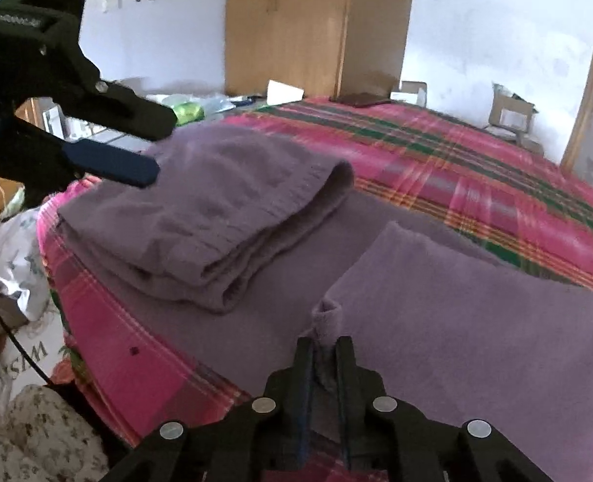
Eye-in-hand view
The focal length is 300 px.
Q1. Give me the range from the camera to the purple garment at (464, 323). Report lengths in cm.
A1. The purple garment at (464, 323) sits about 13.0 cm away.

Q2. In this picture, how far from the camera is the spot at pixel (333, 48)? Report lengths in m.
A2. 1.044 m from the camera.

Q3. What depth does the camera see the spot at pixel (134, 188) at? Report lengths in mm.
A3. Looks like 246 mm.

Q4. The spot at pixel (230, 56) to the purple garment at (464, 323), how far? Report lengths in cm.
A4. Roughly 178.0 cm.

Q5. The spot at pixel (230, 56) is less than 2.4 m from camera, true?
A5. yes

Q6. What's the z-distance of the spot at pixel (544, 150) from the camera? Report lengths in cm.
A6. Depth: 102.4 cm.

